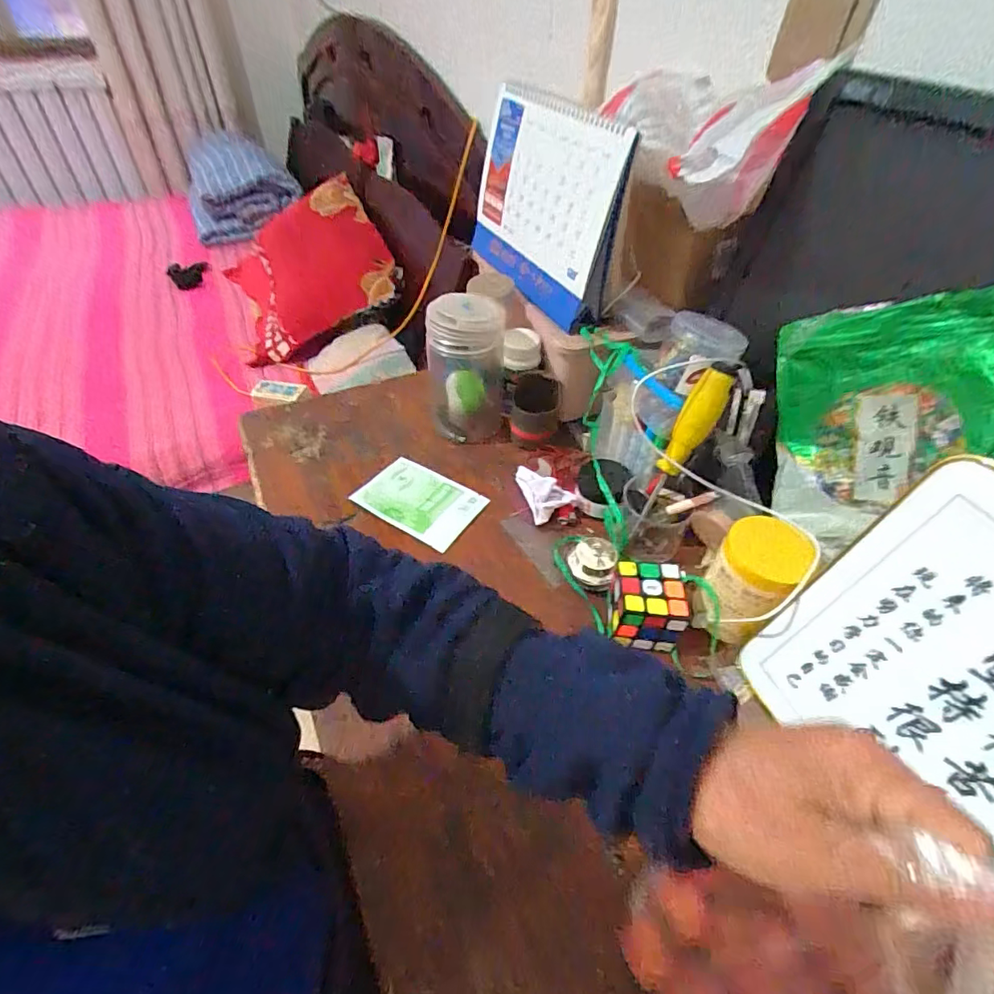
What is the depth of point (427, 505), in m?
0.58
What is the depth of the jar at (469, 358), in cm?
62.2
